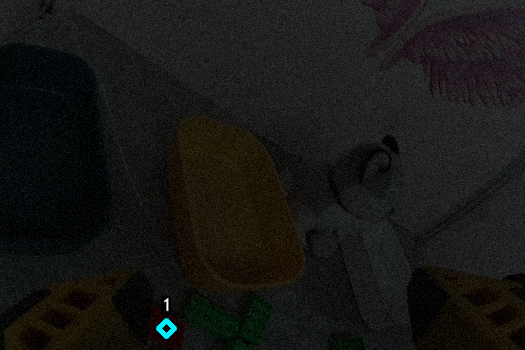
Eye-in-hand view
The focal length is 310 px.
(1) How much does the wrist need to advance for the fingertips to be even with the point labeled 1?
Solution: Roughly 6.8cm ahead of the tips.
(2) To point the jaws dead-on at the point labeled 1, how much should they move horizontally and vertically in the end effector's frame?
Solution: Approximately 11.6cm to the left and 19.0cm down.
